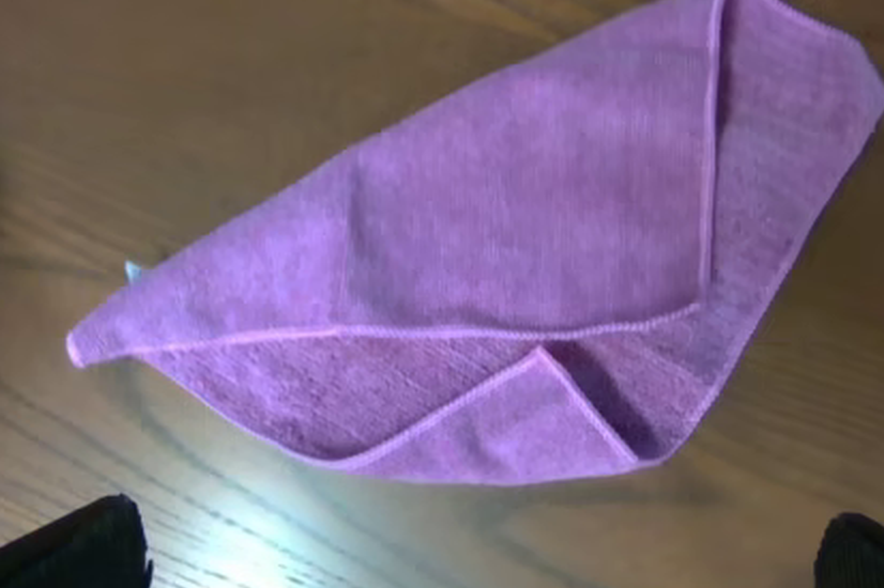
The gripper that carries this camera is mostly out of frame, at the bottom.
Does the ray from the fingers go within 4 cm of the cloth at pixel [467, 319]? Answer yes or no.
no
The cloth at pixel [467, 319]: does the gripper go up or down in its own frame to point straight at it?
down
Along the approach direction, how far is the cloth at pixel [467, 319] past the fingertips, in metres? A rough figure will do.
0.22 m
